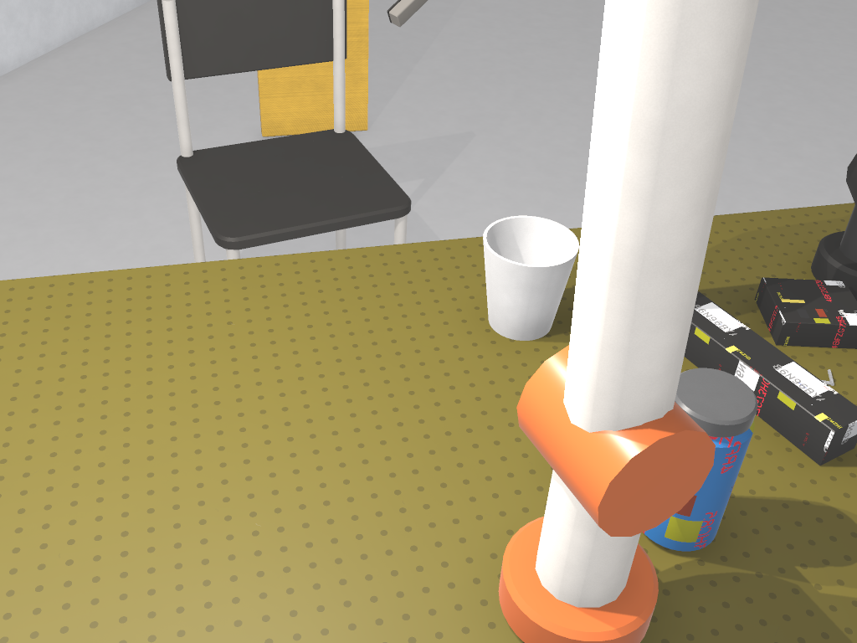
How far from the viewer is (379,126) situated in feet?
11.026

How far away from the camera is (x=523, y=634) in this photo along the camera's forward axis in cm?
59.6

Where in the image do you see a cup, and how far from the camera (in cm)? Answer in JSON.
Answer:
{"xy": [523, 285], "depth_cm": 81.3}

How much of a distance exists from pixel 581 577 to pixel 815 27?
15.126 feet

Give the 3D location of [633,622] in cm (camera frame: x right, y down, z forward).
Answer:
(13.0, 19.1, 58.0)

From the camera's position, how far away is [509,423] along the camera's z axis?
771 millimetres

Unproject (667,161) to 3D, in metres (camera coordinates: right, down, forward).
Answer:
(0.101, -0.068, 0.388)

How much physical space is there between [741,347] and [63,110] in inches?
122.44

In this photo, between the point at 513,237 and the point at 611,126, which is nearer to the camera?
the point at 611,126

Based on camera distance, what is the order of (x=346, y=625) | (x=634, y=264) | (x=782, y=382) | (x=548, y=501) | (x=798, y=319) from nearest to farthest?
(x=634, y=264) < (x=548, y=501) < (x=346, y=625) < (x=782, y=382) < (x=798, y=319)

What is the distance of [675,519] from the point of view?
646mm

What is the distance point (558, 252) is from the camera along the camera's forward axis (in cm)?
86.3

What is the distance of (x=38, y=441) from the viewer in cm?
72.7

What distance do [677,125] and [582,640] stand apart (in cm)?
34.1

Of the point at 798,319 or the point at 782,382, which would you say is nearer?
the point at 782,382

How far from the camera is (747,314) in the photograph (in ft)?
2.998

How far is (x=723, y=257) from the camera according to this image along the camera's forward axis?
997 mm

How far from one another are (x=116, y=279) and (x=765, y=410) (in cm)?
62.3
